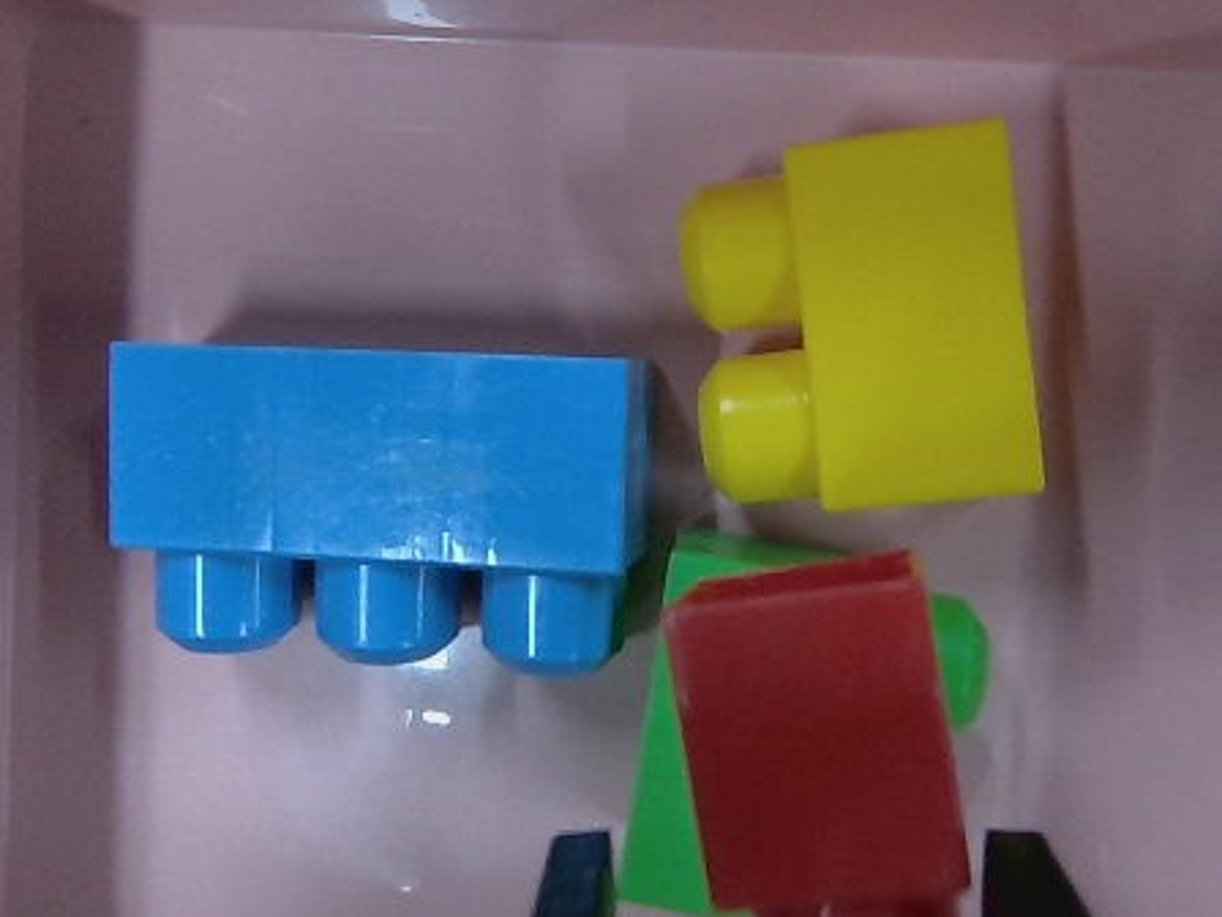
Query: Is the width of the blue block near <399, 473> smaller than 0.09 meters? Format: JSON
Result: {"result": true}
Query: Reply with right or left: which side of the green block near <664, 855> is the blue block near <399, 473> on in the image? Format: JSON
Result: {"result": "left"}
Query: To put the blue block near <399, 473> at the green block near <664, 855>, which way in the frame must it move? Answer with up or down. Format: JSON
Result: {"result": "down"}
